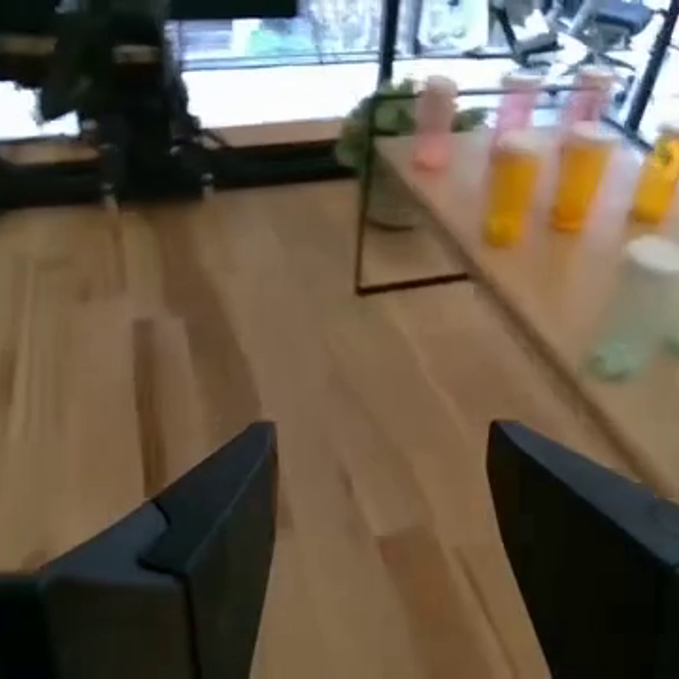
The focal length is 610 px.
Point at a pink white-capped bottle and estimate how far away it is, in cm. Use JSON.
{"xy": [438, 97], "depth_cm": 40.7}
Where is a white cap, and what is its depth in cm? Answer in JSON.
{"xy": [655, 253], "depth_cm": 24.5}
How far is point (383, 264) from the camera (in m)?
0.604
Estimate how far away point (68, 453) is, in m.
0.411
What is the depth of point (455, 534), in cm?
38.1
